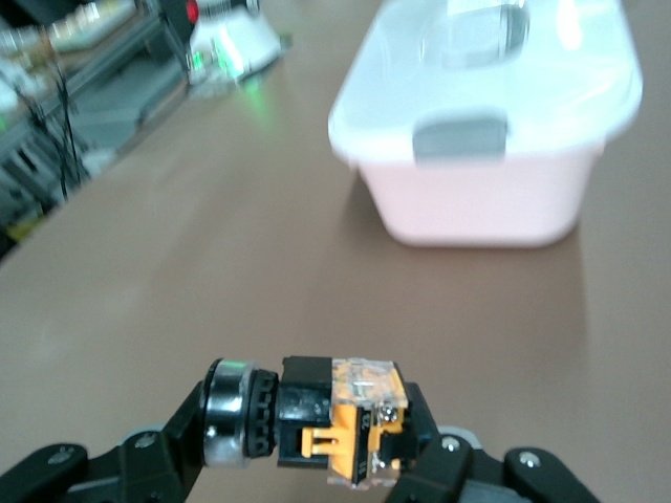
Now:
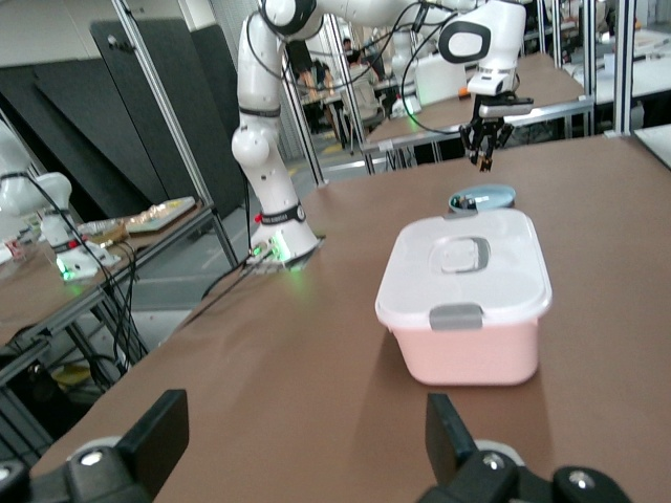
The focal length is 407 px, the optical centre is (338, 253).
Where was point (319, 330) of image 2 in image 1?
[271, 167]
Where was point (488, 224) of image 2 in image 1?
out of view
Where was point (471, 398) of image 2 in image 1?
[470, 264]
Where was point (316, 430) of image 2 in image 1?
[254, 303]
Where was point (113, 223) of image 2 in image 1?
[35, 40]
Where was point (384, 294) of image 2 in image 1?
[345, 105]
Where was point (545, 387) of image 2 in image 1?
[588, 249]
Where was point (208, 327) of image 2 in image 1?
[137, 167]
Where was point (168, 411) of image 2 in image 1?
on the gripper
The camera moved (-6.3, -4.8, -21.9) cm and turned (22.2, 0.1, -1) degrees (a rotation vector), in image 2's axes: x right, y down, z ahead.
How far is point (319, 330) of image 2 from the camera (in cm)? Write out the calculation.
In image 1: (271, 167)
Lens distortion: small
Without the rotation = (271, 167) rotated by (-22.2, -0.1, 1) degrees = (271, 326)
Parallax in x = 271 - 319 = -48 px
Pixels from centre = 271 - 338 = -67 px
Depth = (focal length * move right - pixels from centre * move ahead) / parallax = (407 * (-6.3) - (-67) * (-21.9)) / (-48) = (-2564.1 - 1467.3) / (-48) = -4031.4 / (-48) = 84.0 cm
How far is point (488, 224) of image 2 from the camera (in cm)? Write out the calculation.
In image 1: out of view, so can't triangulate
Depth: about 72.7 cm
